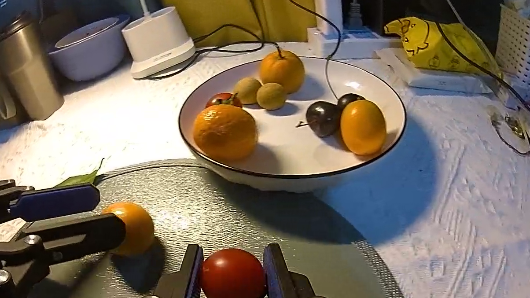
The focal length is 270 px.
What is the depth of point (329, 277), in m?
0.13
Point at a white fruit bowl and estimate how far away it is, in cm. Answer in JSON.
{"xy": [291, 160], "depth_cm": 18.3}
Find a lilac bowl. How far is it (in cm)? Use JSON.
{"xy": [95, 48], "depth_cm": 33.6}
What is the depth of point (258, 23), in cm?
36.2
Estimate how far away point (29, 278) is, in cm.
7.8
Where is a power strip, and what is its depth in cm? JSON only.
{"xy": [359, 44], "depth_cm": 28.2}
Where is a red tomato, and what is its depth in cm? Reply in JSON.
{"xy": [232, 278], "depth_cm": 10.0}
